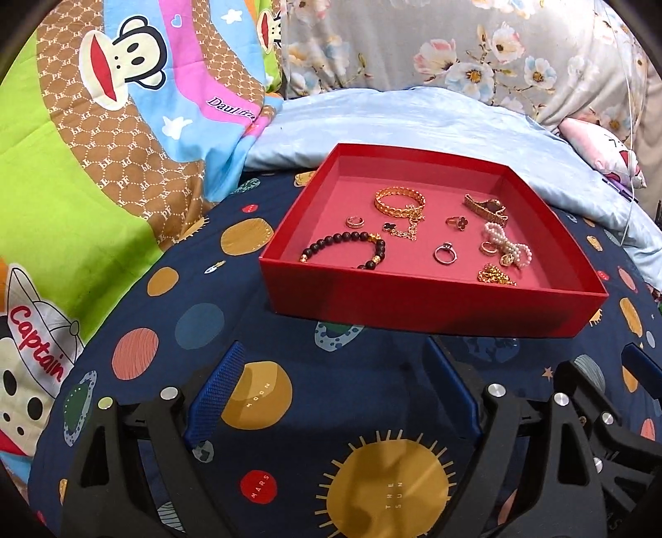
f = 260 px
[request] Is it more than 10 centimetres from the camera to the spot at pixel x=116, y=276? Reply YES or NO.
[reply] YES
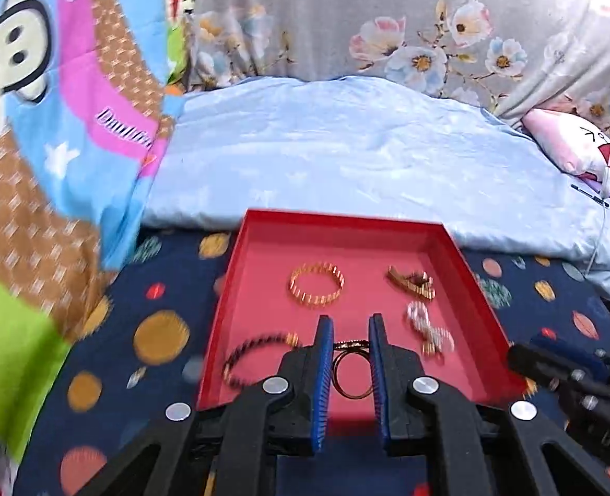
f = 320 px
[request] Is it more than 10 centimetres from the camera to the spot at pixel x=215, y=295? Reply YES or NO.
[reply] YES
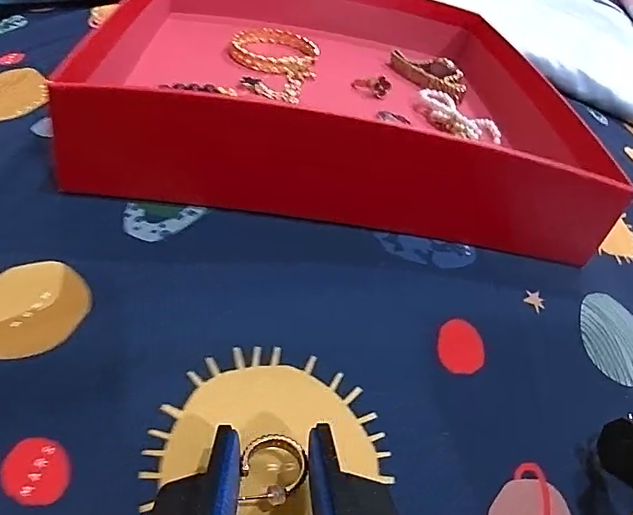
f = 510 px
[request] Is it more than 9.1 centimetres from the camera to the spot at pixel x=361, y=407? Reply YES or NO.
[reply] YES
